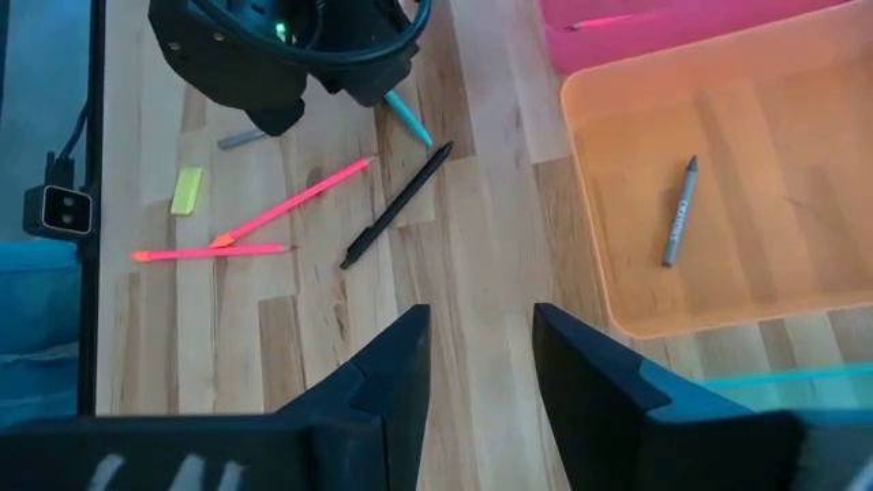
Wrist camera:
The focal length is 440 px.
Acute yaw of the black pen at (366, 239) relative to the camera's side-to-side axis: 46 degrees
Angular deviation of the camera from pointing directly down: 17 degrees
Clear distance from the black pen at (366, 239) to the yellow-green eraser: 18 cm
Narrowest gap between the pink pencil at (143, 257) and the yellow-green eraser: 4 cm
